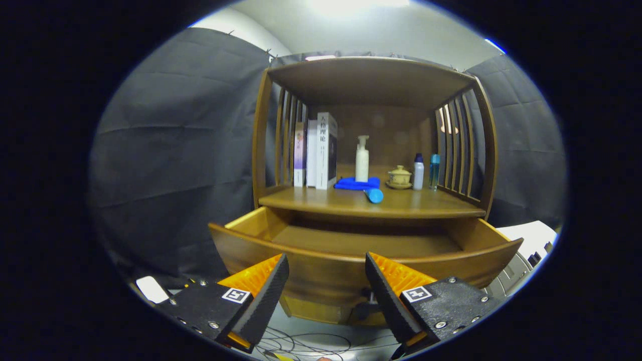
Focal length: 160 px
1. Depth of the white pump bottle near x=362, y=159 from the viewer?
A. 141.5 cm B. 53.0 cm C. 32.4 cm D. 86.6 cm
B.
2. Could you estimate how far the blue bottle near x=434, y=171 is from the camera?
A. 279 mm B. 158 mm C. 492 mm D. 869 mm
C.
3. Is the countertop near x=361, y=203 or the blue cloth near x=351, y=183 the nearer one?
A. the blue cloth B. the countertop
B.
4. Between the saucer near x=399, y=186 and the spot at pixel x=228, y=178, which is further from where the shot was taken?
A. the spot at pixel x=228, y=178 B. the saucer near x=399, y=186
A.
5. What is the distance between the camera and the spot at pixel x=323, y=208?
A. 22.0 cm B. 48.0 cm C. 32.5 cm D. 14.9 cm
C.
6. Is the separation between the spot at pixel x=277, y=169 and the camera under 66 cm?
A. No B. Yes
B.
